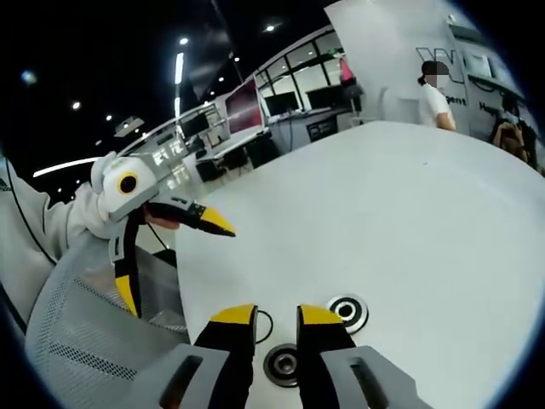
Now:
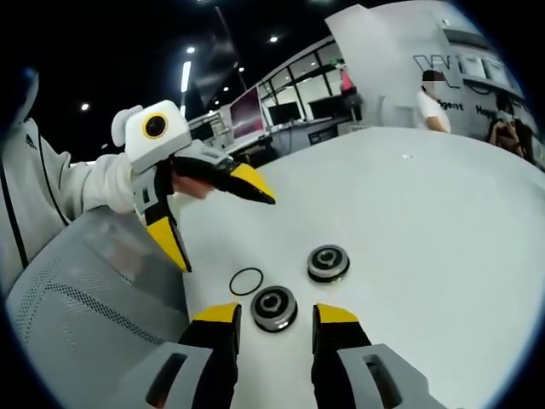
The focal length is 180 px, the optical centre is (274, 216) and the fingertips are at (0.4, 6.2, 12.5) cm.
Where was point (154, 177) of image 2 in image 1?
[125, 229]
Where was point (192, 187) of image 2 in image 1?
[167, 225]
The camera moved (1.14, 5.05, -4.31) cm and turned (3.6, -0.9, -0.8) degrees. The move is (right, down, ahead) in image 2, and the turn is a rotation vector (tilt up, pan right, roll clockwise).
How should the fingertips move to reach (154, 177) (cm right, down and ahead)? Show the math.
Same point in image 1: (125, 229)
Lens distortion: too large to triangulate
Depth ≈ 14.8 cm
Right of the camera ≈ -12.0 cm
Down from the camera ≈ -3.9 cm
Offset = (right, down, depth) − fingertips = (-12.0, -3.9, 14.8) − (0.4, 6.2, 12.5) = (-12.4, -10.1, 2.3) cm
Between the fingers? no
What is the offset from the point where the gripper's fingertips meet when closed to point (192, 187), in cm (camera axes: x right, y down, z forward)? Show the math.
Same point in image 1: (167, 225)
Lens distortion: significant, but it mostly cancels in the depth
Without the rotation = (167, 225) rotated by (-3.6, 0.9, 0.8) degrees = (170, 235)
Shift in y = 235 − 187 = 48 px
Pixels from centre = 235 − 216 = 19 px
Depth = (focal length × move down − pixels from centre × move ahead) ÷ shift = (180 × 5.05 − 19 × (-4.31)) ÷ 48 = (909 − (-81.89)) ÷ 48 = 990.89 ÷ 48 = 20.6 cm
Right of the camera ≈ -10.3 cm
Down from the camera ≈ -3.6 cm
Offset = (right, down, depth) − fingertips = (-10.3, -3.6, 20.6) − (0.4, 6.2, 12.5) = (-10.7, -9.8, 8.1) cm
Between the fingers? no
